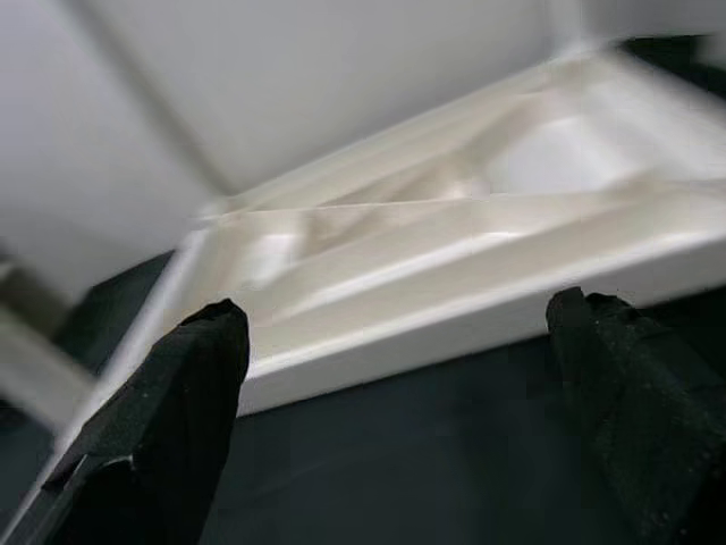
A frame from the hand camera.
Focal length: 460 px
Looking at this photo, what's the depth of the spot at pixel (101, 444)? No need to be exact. around 6 cm
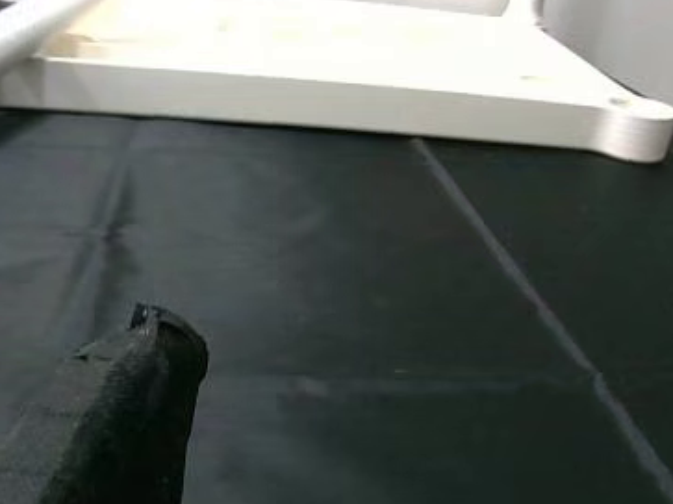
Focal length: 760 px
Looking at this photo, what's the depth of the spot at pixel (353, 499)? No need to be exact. around 22 cm
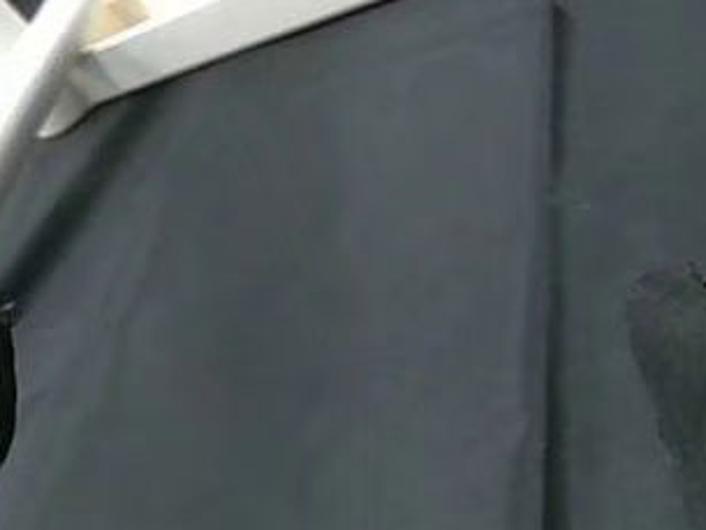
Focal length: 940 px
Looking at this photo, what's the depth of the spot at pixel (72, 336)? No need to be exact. around 40 cm
